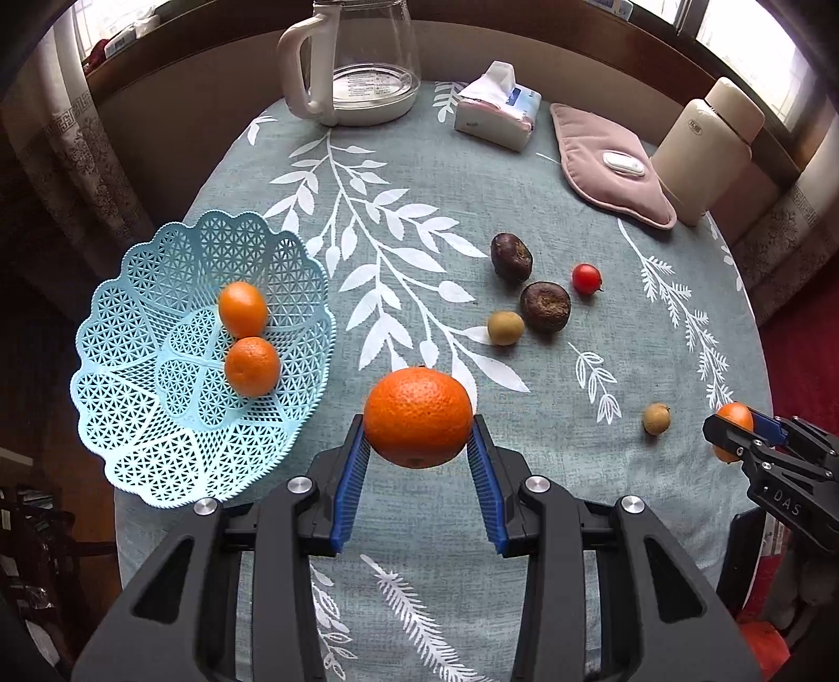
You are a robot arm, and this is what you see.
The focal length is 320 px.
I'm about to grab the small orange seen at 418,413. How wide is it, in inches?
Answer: Roughly 1.4 in.
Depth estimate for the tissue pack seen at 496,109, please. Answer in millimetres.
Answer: About 299 mm.
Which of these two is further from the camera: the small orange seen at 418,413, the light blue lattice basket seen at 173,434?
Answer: The light blue lattice basket is more distant.
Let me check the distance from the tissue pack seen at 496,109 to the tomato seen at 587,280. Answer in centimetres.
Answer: Estimated: 23.2 cm.
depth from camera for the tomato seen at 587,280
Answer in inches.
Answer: About 9.9 in from the camera.
